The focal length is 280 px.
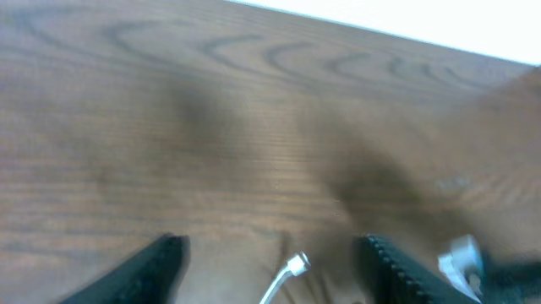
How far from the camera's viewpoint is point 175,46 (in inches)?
13.69

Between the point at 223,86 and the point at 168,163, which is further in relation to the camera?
the point at 223,86

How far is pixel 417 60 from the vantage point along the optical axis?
0.538 metres

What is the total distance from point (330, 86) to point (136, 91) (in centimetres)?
26.9

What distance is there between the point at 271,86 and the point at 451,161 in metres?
0.335

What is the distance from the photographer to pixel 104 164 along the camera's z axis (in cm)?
26.9

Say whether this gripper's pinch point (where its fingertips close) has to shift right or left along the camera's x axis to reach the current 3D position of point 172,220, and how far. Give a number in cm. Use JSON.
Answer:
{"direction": "left", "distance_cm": 9.8}

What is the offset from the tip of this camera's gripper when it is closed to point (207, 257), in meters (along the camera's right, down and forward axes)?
(-0.064, 0.071, 0.178)

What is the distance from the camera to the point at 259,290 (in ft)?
0.915

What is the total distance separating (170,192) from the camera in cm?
28.2

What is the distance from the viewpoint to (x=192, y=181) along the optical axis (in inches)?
11.58

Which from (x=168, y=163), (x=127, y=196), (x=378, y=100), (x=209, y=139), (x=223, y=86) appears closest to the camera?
(x=127, y=196)

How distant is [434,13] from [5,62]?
0.658m

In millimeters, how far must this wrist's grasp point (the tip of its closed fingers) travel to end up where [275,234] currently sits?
220

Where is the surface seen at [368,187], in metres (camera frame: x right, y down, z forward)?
(0.132, 0.048, 0.378)

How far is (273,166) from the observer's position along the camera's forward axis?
0.337m

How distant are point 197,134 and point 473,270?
27.4 cm

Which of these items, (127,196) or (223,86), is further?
(223,86)

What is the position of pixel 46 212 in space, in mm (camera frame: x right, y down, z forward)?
(-199, 53, 238)

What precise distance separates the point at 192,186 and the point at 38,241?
135mm

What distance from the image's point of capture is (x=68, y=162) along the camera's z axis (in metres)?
0.258

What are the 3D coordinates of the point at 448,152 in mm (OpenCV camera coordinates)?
(303, 0, 469)

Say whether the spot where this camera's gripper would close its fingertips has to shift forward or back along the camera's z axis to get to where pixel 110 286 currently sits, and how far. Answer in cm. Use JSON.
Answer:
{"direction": "back", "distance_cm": 3.5}

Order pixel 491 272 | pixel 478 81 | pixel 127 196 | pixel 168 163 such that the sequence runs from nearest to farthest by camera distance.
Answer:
pixel 491 272
pixel 127 196
pixel 168 163
pixel 478 81

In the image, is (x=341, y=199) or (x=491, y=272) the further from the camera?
(x=341, y=199)

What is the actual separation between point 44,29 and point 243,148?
0.827ft

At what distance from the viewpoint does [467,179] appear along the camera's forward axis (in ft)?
1.520
